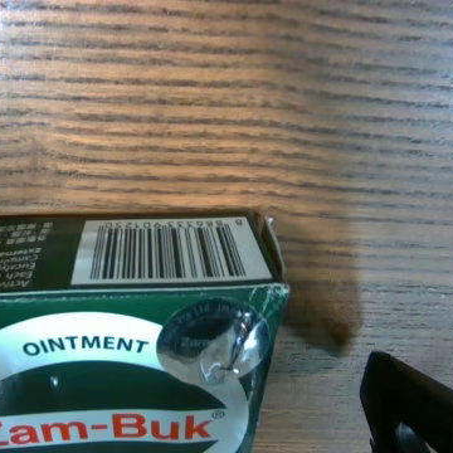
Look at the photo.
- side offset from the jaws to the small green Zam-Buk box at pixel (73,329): 1.4 cm to the left
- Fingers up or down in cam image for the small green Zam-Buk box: up
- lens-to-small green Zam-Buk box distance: 6.2 cm
